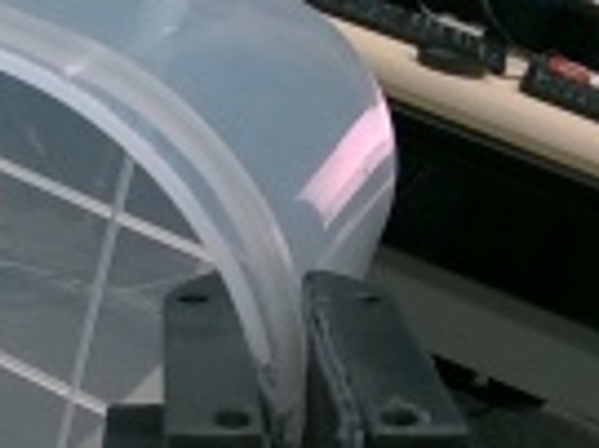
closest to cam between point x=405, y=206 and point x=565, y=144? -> point x=565, y=144
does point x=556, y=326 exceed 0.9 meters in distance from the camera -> yes
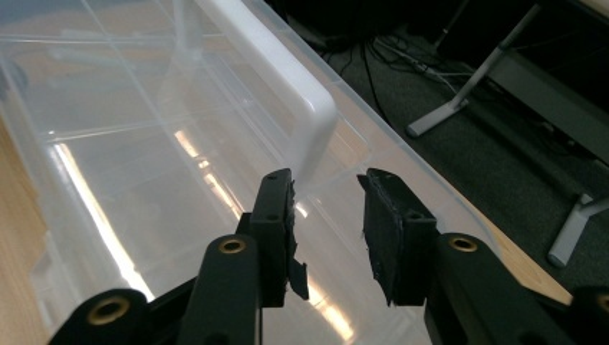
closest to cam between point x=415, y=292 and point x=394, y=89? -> point x=415, y=292
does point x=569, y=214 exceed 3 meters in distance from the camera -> no
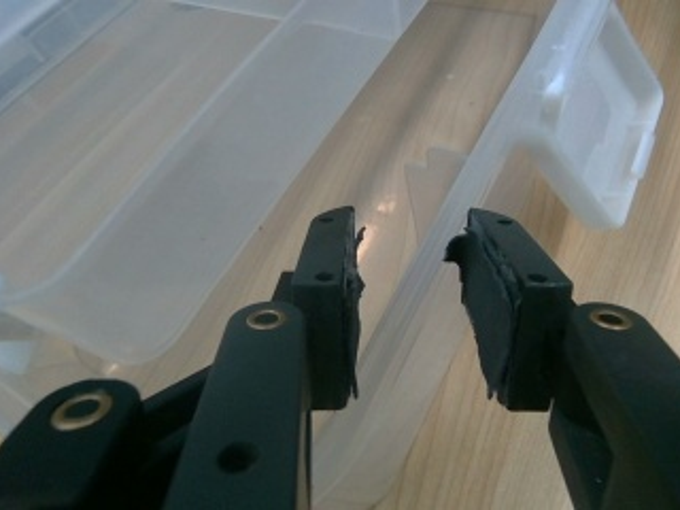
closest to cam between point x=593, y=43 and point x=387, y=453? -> point x=593, y=43
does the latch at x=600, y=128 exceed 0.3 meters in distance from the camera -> no
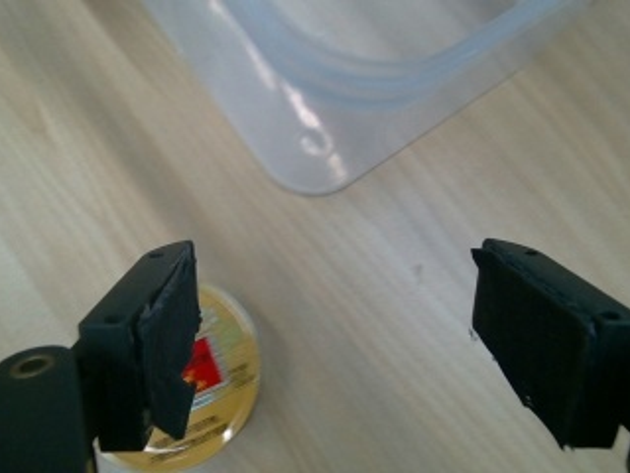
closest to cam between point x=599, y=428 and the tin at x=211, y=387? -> point x=599, y=428
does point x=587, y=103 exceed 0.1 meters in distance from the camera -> yes
